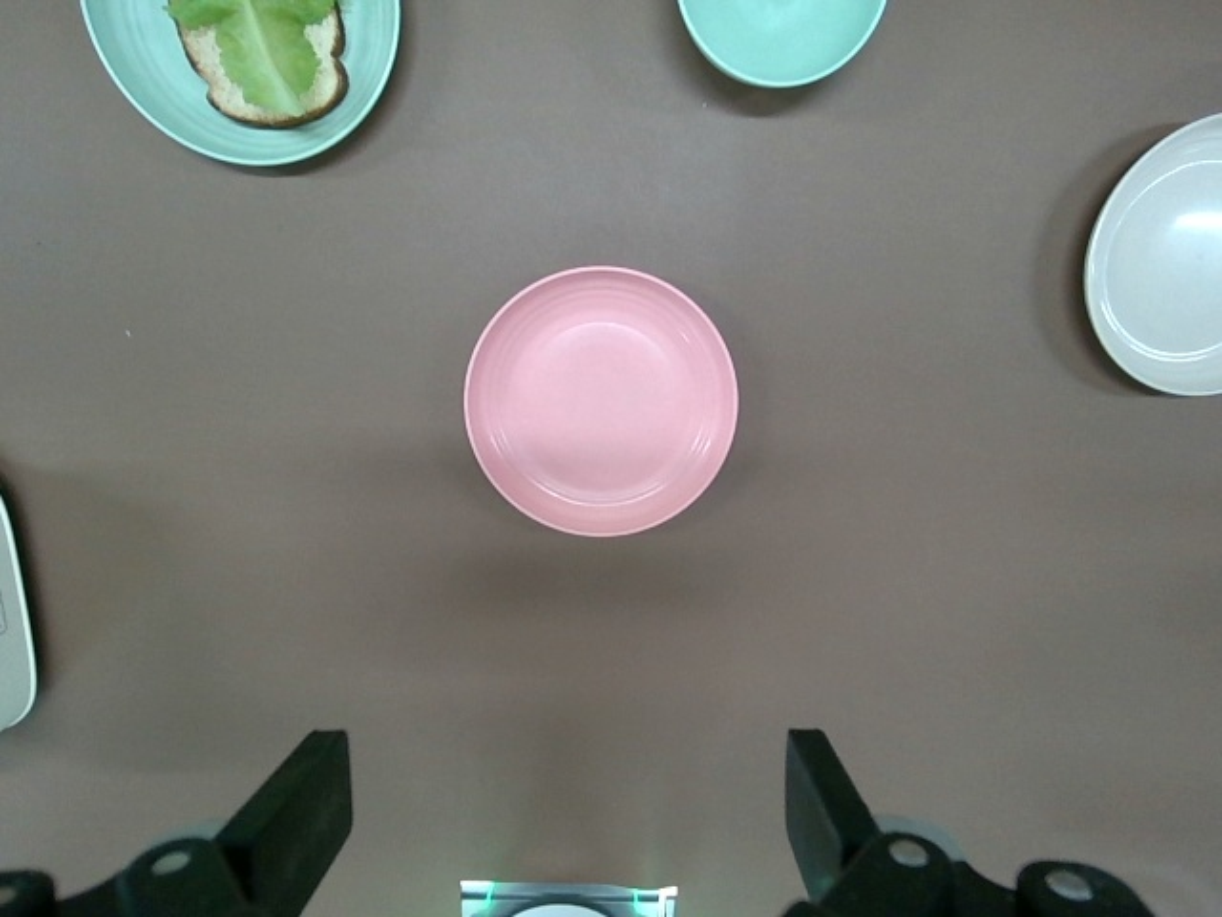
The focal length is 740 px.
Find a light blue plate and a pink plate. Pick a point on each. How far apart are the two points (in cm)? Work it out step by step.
Light blue plate: pixel (766, 42), depth ~ 49.0 cm
Pink plate: pixel (600, 405), depth ~ 55.8 cm
Gap in the image plane ~ 26.2 cm
Depth gap = 55.8 - 49.0 = 6.8 cm
Total distance = sqrt(gap in the image plane**2 + depth gap**2) = sqrt(26.2**2 + 6.8**2) = 27.1 cm
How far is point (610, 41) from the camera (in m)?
0.500
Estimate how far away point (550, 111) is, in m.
0.511
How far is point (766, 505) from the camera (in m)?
0.584
